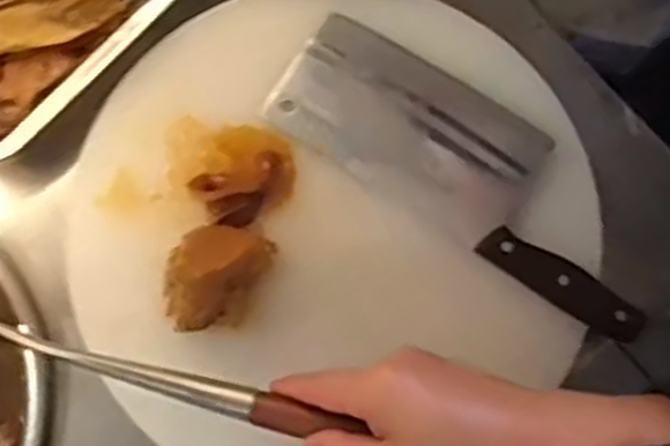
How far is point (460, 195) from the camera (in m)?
0.611
